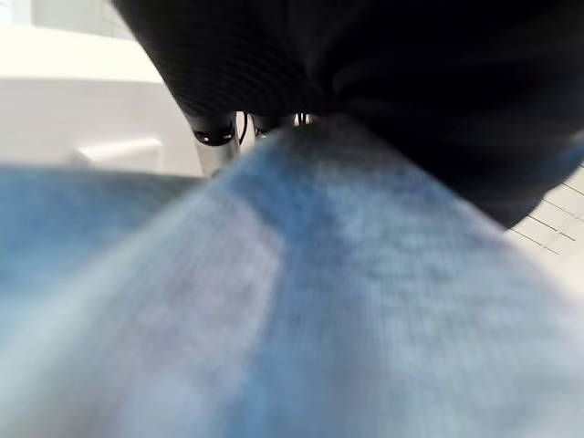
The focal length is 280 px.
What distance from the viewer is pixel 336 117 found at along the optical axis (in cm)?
7.8

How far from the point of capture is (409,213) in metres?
0.066

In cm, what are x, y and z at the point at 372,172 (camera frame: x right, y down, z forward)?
(1.8, -1.5, 7.1)

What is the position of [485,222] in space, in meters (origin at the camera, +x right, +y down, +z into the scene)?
(0.041, -0.003, 0.062)

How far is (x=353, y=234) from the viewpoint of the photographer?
65mm

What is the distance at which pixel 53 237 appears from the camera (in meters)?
0.067

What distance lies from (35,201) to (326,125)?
77 millimetres

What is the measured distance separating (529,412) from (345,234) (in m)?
0.044

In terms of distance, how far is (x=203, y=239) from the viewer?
0.213ft

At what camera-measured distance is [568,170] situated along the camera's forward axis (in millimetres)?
63

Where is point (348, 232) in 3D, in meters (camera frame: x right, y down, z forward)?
(0.011, -0.001, 0.066)

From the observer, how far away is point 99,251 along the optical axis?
65 mm

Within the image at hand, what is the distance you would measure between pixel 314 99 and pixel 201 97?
0.032 meters

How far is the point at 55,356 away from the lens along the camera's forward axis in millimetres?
54

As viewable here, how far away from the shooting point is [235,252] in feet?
0.210

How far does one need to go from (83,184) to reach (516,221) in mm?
113

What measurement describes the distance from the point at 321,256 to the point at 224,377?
0.099ft
